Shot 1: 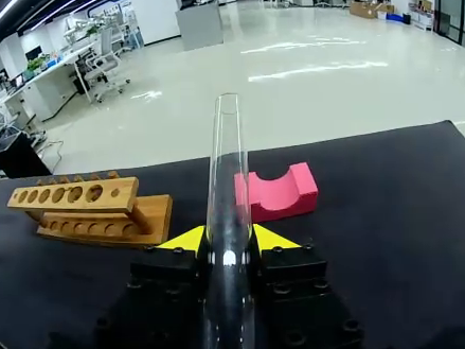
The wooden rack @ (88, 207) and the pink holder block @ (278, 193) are 0.2 metres apart.
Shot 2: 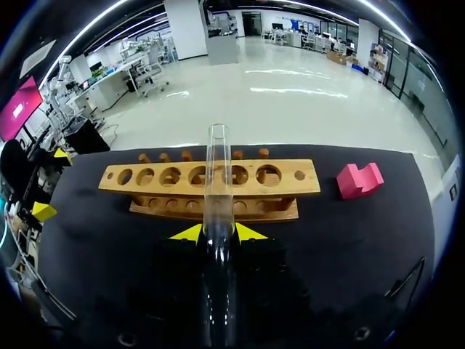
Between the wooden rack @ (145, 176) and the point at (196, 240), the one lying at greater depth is the wooden rack @ (145, 176).
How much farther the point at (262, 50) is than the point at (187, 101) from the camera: 1.5 metres.
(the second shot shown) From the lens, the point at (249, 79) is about 2.3 metres away.
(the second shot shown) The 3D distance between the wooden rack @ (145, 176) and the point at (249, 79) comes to 2.7 metres.
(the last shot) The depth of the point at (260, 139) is 1.4 metres.
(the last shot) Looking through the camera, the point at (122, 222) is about 0.2 metres away.
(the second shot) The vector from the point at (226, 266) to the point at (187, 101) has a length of 2.3 metres.
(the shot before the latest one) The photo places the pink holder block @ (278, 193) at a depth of 0.2 metres.
